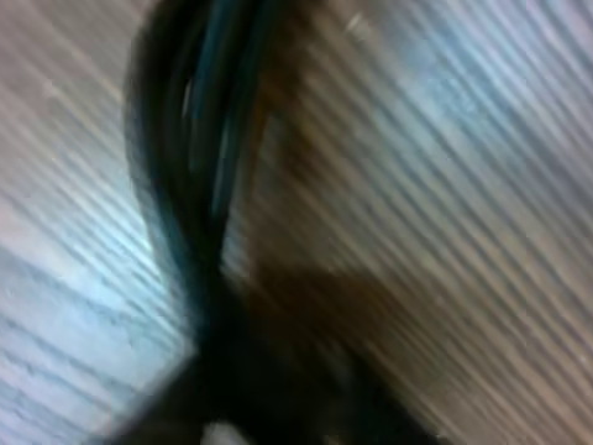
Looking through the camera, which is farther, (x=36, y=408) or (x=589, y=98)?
(x=36, y=408)

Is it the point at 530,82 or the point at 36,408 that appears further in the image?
the point at 36,408

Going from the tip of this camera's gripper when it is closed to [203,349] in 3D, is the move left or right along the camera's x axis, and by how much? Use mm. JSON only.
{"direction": "left", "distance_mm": 20}

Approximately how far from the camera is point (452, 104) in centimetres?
7.7

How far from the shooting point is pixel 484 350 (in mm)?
94

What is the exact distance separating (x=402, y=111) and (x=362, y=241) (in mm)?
28

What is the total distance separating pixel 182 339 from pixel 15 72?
0.069 metres

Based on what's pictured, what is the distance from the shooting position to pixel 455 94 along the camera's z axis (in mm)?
77

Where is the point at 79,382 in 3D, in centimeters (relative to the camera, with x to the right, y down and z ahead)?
(-5.8, 4.3, 10.5)

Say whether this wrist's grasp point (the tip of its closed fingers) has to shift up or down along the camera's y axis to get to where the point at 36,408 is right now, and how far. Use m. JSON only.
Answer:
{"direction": "down", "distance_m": 0.018}

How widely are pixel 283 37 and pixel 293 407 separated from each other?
0.084 metres

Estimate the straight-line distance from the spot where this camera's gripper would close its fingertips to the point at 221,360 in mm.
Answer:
15

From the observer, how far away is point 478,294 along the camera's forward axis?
90 mm

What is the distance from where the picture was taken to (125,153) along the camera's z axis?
8.4 cm

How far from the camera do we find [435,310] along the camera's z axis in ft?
0.301

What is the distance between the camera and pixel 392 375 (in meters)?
0.098

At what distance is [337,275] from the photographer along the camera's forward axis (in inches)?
3.55

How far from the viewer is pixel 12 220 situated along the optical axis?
9.1cm

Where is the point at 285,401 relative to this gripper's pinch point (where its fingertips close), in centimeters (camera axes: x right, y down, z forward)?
(0.0, 1.0, 0.4)

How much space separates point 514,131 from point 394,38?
0.096ft

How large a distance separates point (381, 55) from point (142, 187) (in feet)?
0.183

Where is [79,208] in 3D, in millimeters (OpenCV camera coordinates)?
(-49, -3, 89)

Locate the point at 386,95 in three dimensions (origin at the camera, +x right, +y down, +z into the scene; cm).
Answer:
(1.7, -2.4, 7.7)

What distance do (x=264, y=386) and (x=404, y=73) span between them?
7.7 cm

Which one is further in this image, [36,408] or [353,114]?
[36,408]
